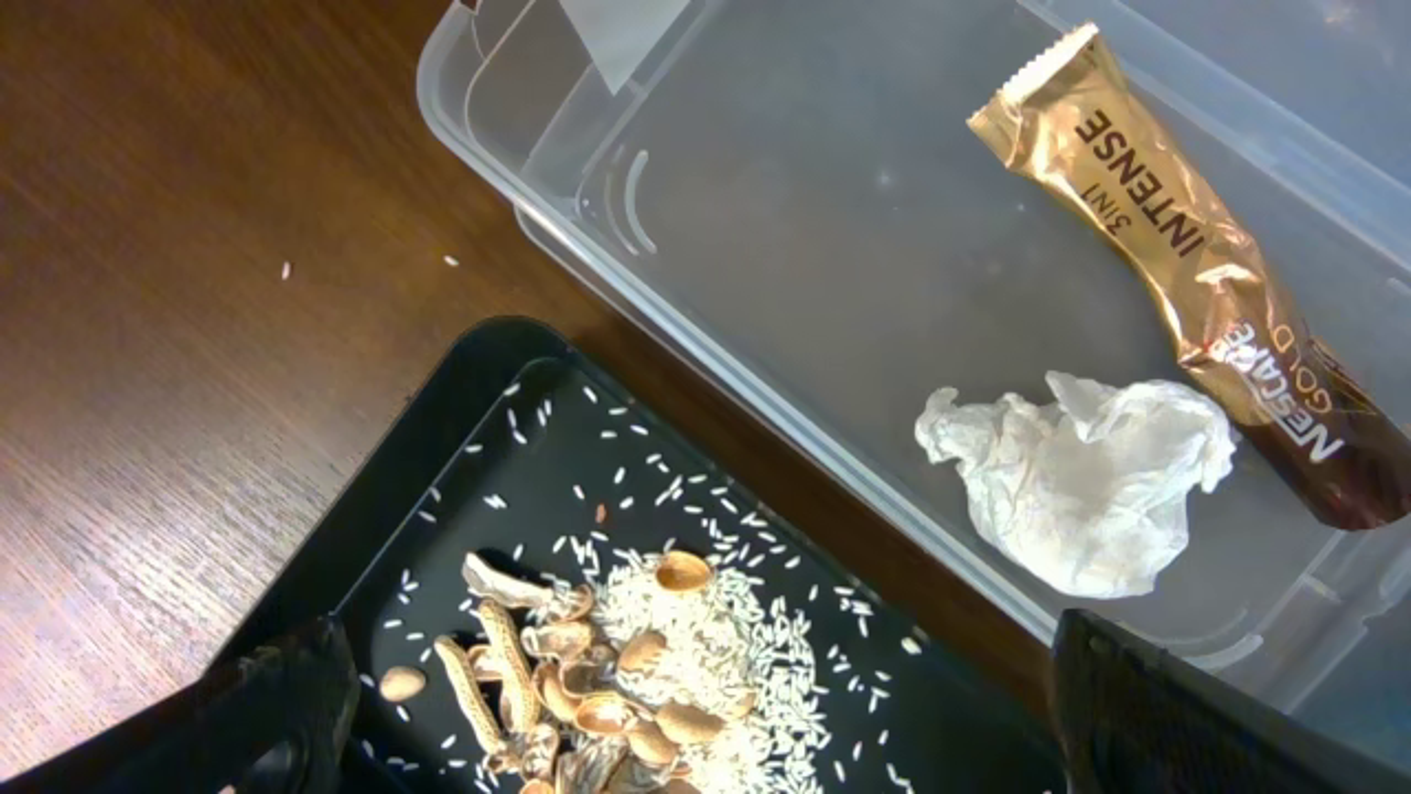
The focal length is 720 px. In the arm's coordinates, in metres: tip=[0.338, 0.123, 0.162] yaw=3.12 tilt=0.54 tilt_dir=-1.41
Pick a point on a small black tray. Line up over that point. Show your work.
Small black tray: at (422, 530)
Going straight down, the gripper lands at: (753, 526)
Offset right in the image ≈ -0.128 m
Offset up in the image ≈ -0.005 m
Image right, in the arm's axes = (cos(yaw), sin(yaw)) = (cos(3.12), sin(3.12)) = (-1.000, 0.022)
Image up, in the arm's axes = (-sin(yaw), cos(yaw)) = (-0.022, -1.000)
Move = offset right × image right + offset up × image up = -0.128 × (-1.000, 0.022) + (-0.005) × (-0.022, -1.000) = (0.128, 0.002) m
Target = tip + move = (0.338, 0.123) + (0.128, 0.002) = (0.466, 0.125) m
Length of the move = √(0.128² + 0.002²) = 0.128 m
Lined up to begin with (within 0.02 m)? 0.128 ≥ 0.02, so no
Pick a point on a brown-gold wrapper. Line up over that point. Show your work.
Brown-gold wrapper: at (1180, 265)
Going straight down, the gripper lands at: (753, 526)
Offset right in the image ≈ 0.137 m
Offset up in the image ≈ 0.087 m
Image right, in the arm's axes = (cos(yaw), sin(yaw)) = (cos(3.12), sin(3.12)) = (-1.000, 0.022)
Image up, in the arm's axes = (-sin(yaw), cos(yaw)) = (-0.022, -1.000)
Move = offset right × image right + offset up × image up = 0.137 × (-1.000, 0.022) + 0.087 × (-0.022, -1.000) = (-0.139, -0.084) m
Target = tip + move = (0.338, 0.123) + (-0.139, -0.084) = (0.199, 0.039) m
Length of the move = √((-0.139)² + (-0.084)²) = 0.162 m
Lined up to begin with (within 0.02 m)? 0.162 ≥ 0.02, so no
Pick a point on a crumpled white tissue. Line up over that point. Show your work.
Crumpled white tissue: at (1092, 473)
Going straight down, the gripper lands at: (753, 526)
Offset right in the image ≈ 0.099 m
Offset up in the image ≈ 0.022 m
Image right, in the arm's axes = (cos(yaw), sin(yaw)) = (cos(3.12), sin(3.12)) = (-1.000, 0.022)
Image up, in the arm's axes = (-sin(yaw), cos(yaw)) = (-0.022, -1.000)
Move = offset right × image right + offset up × image up = 0.099 × (-1.000, 0.022) + 0.022 × (-0.022, -1.000) = (-0.099, -0.020) m
Target = tip + move = (0.338, 0.123) + (-0.099, -0.020) = (0.239, 0.103) m
Length of the move = √((-0.099)² + (-0.020)²) = 0.101 m
Lined up to begin with (within 0.02 m)? 0.101 ≥ 0.02, so no
